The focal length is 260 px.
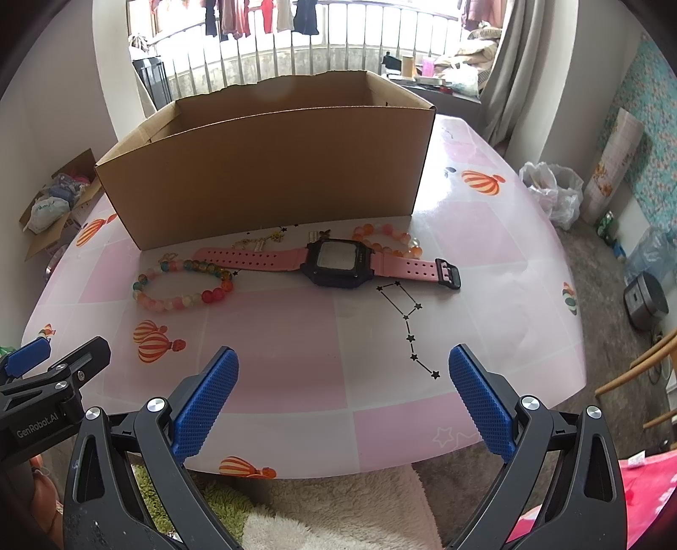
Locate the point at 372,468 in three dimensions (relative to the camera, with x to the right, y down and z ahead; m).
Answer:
(0.015, 0.106, 0.116)

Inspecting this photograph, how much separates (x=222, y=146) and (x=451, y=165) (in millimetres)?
283

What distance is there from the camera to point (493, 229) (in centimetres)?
23.0

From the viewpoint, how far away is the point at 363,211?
223mm

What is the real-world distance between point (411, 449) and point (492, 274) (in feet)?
0.502

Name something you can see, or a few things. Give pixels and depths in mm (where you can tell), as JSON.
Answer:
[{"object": "multicoloured bead bracelet", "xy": [182, 279]}, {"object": "pink-strapped watch", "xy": [339, 262], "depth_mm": 182}, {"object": "worktop", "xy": [381, 322], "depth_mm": 171}, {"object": "cardboard box", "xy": [271, 169], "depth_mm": 175}]

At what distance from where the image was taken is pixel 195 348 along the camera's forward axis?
6.11 inches

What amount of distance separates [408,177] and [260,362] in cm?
18.0

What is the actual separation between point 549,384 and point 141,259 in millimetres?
381

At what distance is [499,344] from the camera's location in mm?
159

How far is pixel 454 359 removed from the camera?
10.0 cm

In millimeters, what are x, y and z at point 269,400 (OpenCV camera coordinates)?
(-45, 73, 138)

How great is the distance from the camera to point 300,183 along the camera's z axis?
0.190 metres

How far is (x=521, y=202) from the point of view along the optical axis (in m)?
0.266

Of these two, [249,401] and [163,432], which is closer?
[163,432]

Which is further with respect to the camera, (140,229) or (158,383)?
(140,229)

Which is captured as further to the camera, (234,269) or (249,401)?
(234,269)

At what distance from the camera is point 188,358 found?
0.150 m
